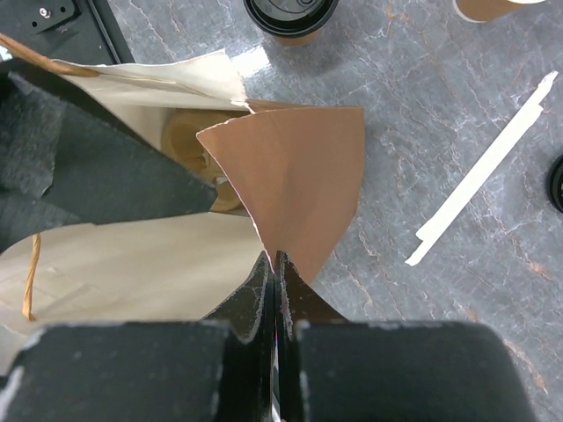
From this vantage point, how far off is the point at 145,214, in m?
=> Around 0.141 metres.
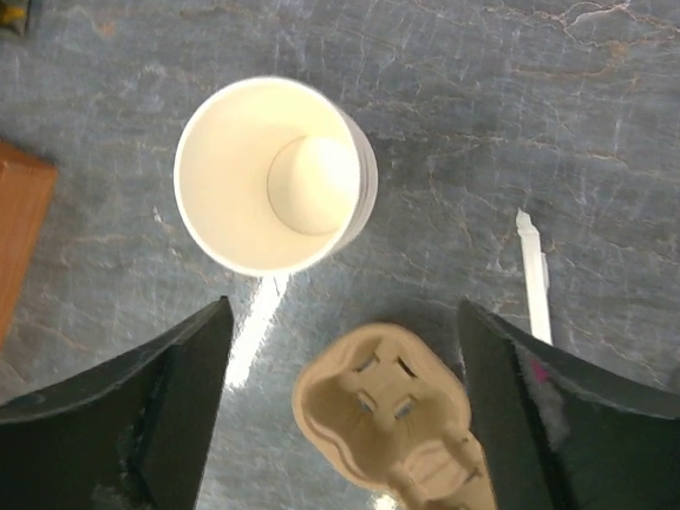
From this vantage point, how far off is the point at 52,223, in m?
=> Around 0.401 metres.
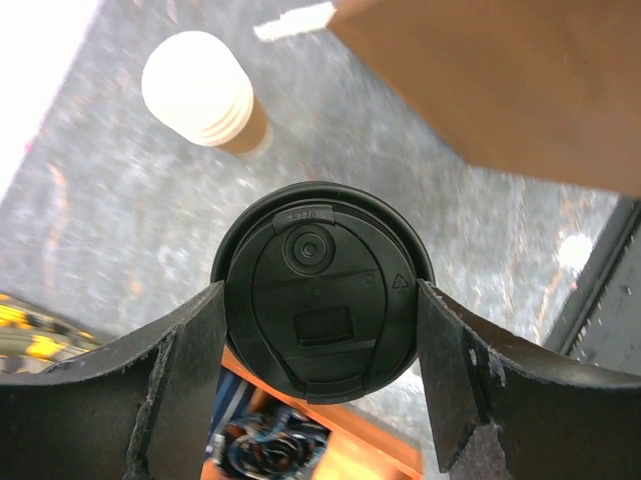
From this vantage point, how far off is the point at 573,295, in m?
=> Around 0.385 metres.
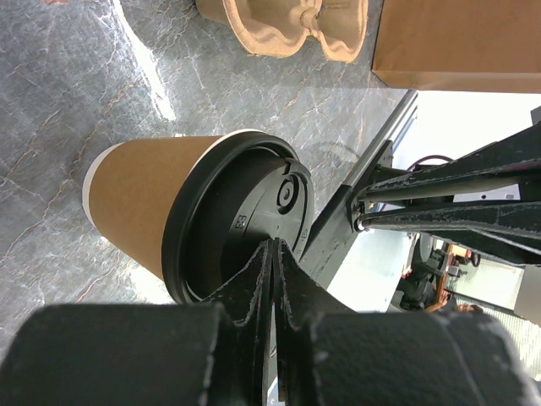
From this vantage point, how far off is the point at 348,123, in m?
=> Around 0.461 metres.
